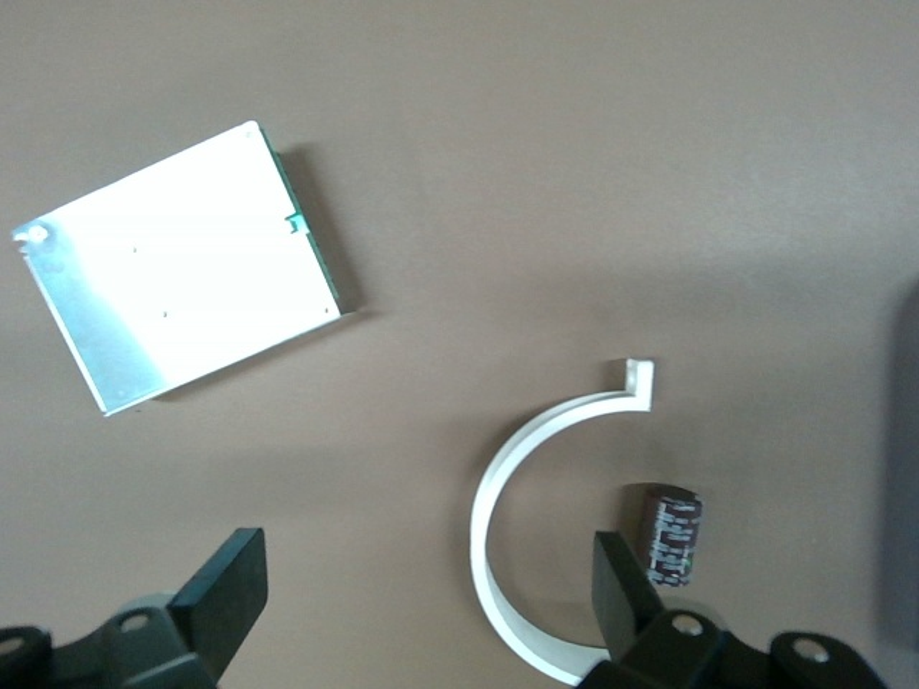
Where does the dark brown capacitor lie, in millimeters, relative to the point between the gripper's closed fingertips? Use camera axes x right, y down, z forward. Answer: (117, 23, 120)
What would the coordinates of the curved white bracket be in the camera's reference frame (x right, y down, z forward), in millimeters? Answer: (57, 173, 307)
